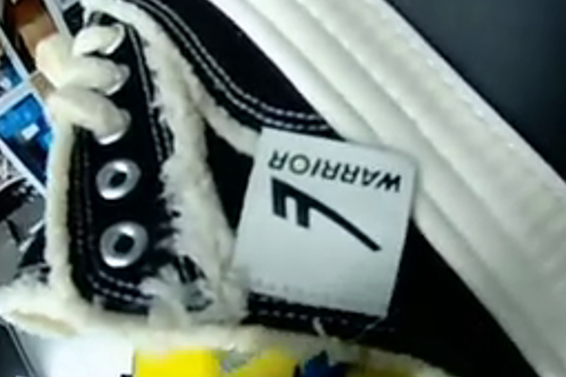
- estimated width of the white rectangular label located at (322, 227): 33 millimetres
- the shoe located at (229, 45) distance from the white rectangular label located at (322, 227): 54 millimetres
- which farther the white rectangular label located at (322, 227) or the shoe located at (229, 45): the shoe
